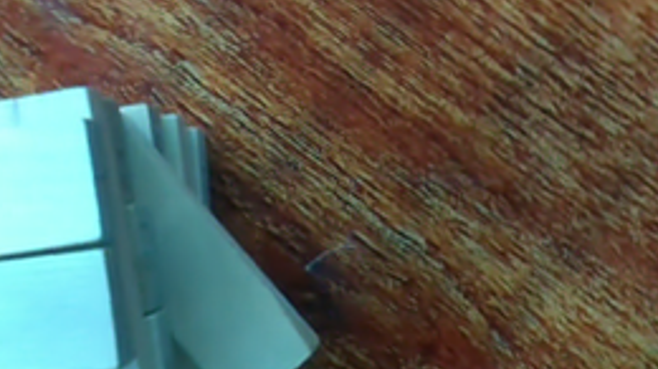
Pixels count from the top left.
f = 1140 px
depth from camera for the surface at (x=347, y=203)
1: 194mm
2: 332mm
2
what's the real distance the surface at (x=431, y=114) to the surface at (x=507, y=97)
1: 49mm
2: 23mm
2
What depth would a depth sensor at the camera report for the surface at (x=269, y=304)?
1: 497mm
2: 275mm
2
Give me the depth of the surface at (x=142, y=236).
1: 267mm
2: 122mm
1
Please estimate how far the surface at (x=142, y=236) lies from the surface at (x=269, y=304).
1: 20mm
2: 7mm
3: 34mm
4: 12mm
3
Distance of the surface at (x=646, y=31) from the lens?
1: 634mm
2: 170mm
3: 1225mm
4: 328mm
4
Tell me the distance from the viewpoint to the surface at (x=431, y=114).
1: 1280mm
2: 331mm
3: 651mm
2
